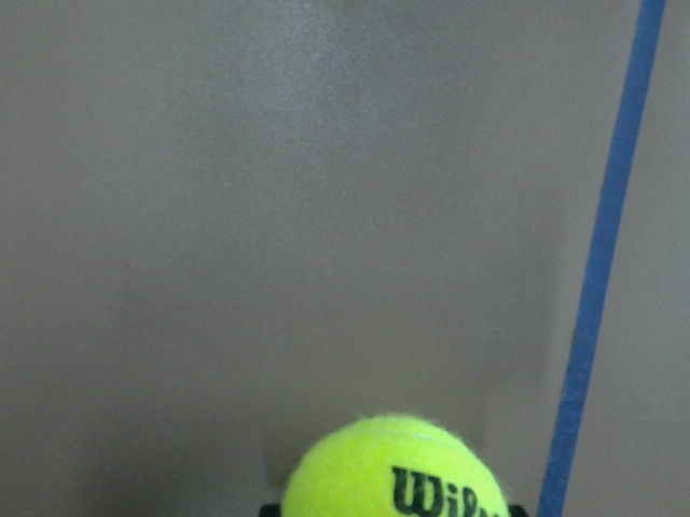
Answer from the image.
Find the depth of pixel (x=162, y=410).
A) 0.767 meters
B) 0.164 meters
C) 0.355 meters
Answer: B)
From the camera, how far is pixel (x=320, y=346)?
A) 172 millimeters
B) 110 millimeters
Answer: A)
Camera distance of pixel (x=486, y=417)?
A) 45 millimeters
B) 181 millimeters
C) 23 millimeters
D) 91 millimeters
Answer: B)
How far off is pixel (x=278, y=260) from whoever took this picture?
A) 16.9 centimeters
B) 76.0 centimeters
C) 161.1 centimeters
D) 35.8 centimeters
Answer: A)
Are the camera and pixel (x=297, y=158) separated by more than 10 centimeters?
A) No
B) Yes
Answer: B)
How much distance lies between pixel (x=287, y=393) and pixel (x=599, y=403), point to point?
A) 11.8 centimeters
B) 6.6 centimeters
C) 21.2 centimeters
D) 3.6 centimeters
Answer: A)
